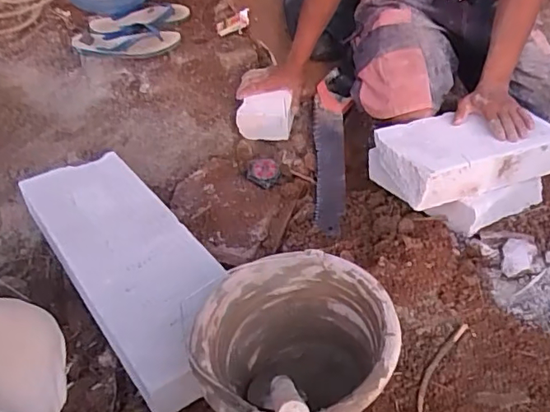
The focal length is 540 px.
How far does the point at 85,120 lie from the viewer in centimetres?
137.9

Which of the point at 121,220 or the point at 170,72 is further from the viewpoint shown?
the point at 170,72

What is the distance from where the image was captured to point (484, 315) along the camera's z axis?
84.9cm

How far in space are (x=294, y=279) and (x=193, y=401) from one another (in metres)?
0.226

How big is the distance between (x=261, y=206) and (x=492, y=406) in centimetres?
62.1

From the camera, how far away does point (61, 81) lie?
58.39 inches

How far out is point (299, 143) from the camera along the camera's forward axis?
1347mm

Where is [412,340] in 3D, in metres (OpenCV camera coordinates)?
(0.209, 0.205, 0.815)

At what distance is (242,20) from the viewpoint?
1584 mm

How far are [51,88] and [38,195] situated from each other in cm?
52.0

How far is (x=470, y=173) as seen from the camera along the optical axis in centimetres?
95.0

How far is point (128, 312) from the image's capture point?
838 mm

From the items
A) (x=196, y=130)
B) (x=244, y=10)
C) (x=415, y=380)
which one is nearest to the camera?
(x=415, y=380)

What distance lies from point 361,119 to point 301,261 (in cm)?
68.2

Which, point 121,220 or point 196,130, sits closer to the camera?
point 121,220

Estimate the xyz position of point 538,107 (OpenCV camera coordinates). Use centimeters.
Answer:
(58.9, -22.1, 118.9)

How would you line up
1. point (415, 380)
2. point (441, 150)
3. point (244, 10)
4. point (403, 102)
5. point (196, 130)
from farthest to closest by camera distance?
point (244, 10) → point (196, 130) → point (403, 102) → point (441, 150) → point (415, 380)

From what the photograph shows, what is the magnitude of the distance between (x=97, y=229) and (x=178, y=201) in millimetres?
226

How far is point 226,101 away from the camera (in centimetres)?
143.7

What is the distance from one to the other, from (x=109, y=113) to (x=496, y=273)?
997 millimetres

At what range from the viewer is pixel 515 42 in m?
1.083

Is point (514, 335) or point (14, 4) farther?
point (14, 4)

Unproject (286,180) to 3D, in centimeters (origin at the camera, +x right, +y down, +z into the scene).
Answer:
(2.6, -5.8, 122.6)
